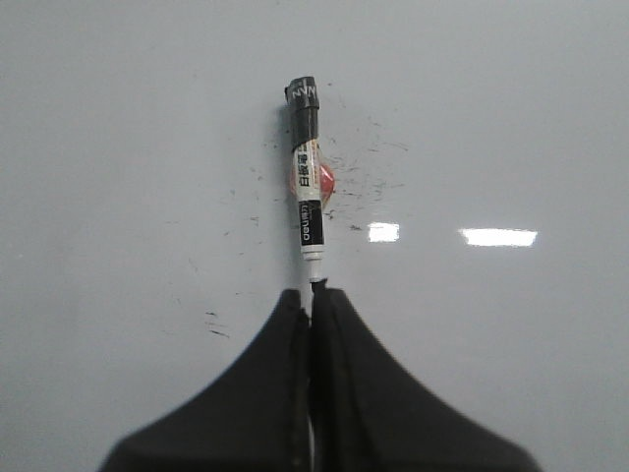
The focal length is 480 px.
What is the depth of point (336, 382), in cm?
7.9
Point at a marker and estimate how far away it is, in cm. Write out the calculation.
Pixel: (302, 98)
Opposite edges: (300, 78), (320, 281)
Apparent size = √((320 - 300)² + (281 - 78)²) = 204 px
Actual size ≈ 12.9 cm
Distance = focal length × actual size / apparent size = 480 × 12.9 / 204 = 30.4 cm
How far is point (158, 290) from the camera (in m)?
0.320
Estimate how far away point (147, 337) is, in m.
0.316
